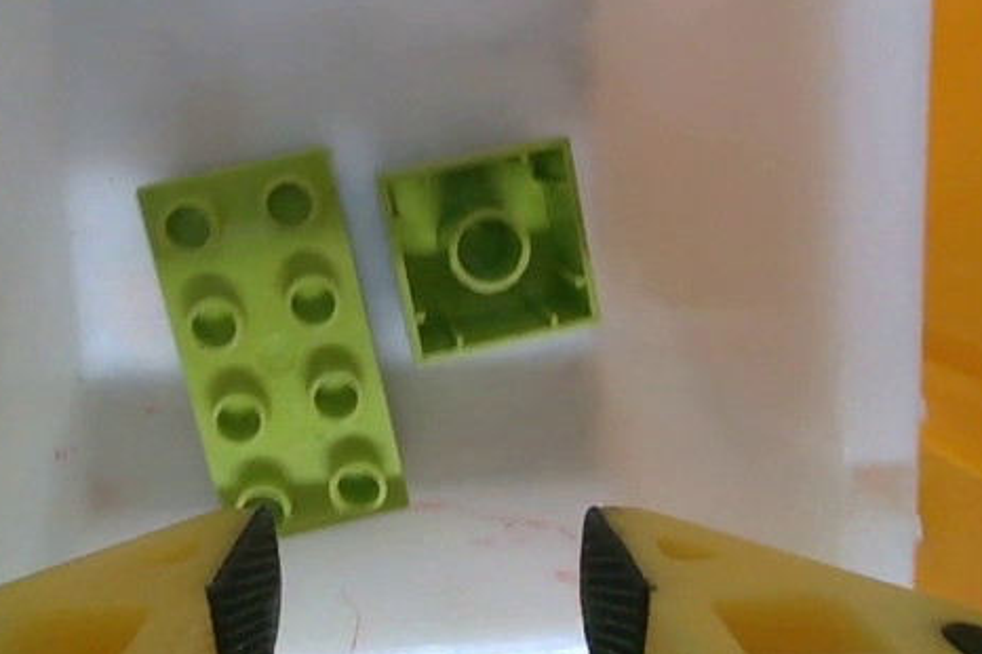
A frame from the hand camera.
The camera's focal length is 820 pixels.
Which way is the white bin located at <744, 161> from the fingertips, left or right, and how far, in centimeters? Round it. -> right: 6 cm
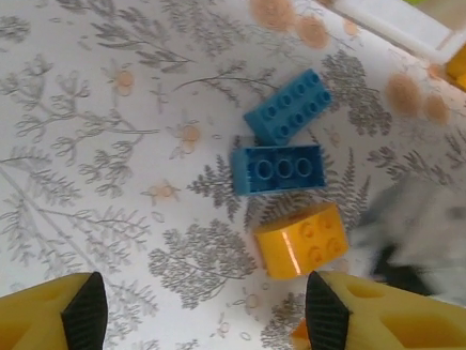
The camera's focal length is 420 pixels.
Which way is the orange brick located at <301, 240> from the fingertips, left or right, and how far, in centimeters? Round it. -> right: 6 cm
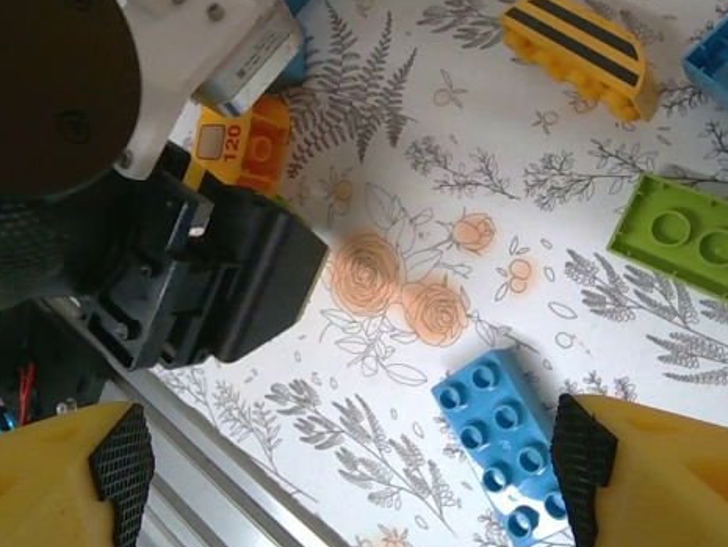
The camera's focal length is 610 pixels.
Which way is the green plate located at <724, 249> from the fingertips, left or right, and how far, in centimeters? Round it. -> right: 13 cm
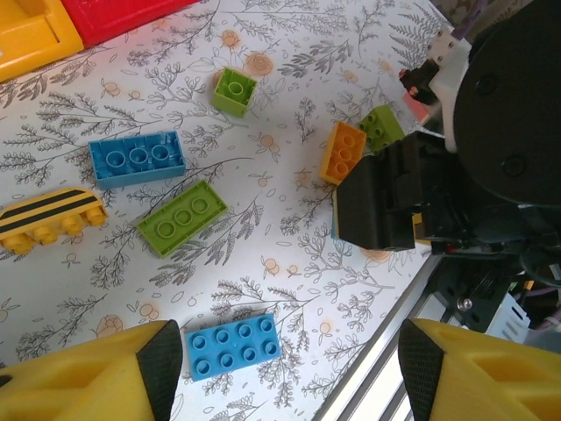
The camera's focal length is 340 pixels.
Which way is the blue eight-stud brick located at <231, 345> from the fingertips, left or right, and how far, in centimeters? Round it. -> left: 4 cm
